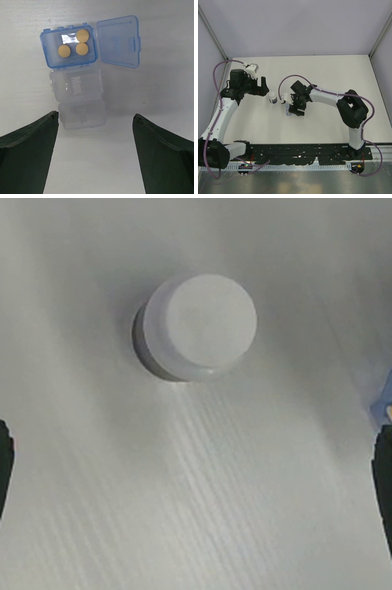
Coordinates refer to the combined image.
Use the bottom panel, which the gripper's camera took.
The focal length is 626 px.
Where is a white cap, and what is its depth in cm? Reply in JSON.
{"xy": [194, 327], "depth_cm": 25.4}
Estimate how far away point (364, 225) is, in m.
0.365
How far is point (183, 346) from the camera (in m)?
0.252
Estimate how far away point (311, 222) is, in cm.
35.9
